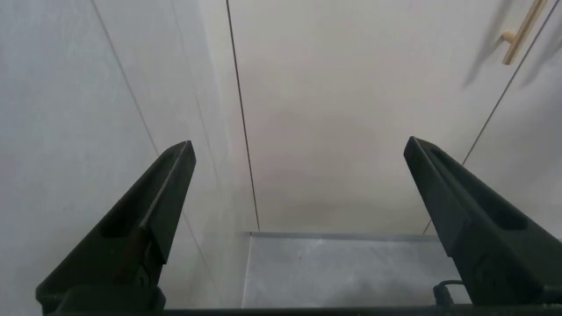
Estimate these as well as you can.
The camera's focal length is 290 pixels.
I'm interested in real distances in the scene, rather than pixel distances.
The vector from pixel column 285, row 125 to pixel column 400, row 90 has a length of 18.4 cm.
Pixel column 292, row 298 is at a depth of 67.9 cm.
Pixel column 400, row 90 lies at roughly 43.1 cm from the camera.
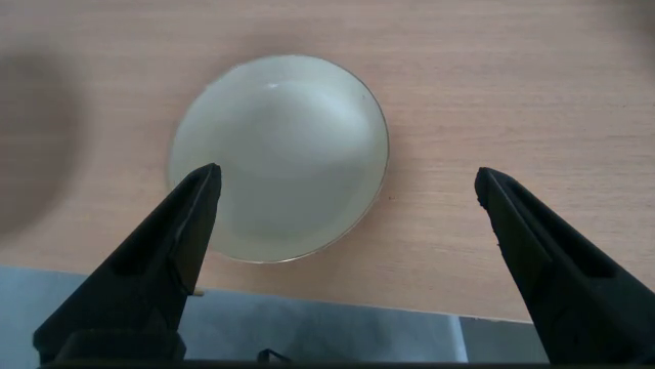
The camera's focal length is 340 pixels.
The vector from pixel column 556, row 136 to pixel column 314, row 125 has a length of 14.9 cm.
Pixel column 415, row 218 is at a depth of 19.1 cm.
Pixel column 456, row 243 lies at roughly 18.3 cm from the camera.
